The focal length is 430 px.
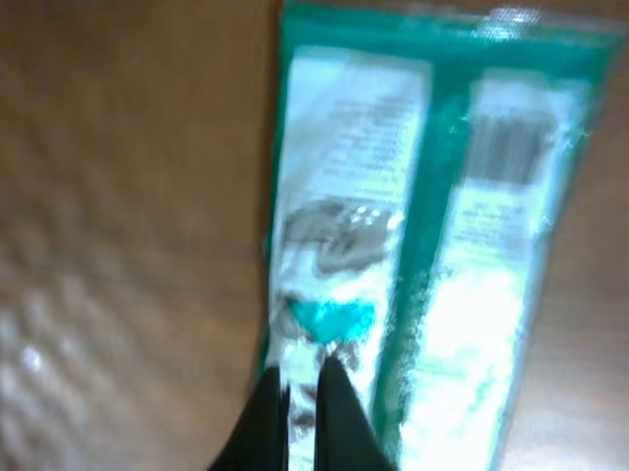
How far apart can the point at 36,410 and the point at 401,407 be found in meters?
0.22

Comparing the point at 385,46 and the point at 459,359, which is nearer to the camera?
the point at 385,46

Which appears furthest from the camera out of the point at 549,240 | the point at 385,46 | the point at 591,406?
the point at 591,406

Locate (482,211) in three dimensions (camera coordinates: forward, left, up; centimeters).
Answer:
(19.8, -7.7, 1.1)

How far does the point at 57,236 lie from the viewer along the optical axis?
0.23 m

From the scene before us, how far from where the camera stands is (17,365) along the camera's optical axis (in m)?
0.25

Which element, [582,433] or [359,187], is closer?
[359,187]

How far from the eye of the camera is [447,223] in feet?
0.66

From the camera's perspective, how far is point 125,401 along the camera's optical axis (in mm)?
247

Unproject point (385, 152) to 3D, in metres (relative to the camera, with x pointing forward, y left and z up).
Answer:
(0.191, -0.031, 0.037)

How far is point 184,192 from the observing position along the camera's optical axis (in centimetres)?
21.9

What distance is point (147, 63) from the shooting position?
206 millimetres

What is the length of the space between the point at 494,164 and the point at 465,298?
0.07 m

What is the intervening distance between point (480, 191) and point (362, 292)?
2.80 inches

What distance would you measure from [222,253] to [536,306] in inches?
6.49

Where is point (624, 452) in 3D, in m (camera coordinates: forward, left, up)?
(0.238, -0.169, -0.118)

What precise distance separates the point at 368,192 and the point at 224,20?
0.352ft

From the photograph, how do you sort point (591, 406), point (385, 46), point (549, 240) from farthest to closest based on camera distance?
point (591, 406) → point (549, 240) → point (385, 46)

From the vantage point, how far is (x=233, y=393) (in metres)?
0.24

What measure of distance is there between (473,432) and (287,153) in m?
0.18

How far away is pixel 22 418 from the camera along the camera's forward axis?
25.4cm

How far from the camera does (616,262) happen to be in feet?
0.71

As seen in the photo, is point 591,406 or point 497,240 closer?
point 497,240
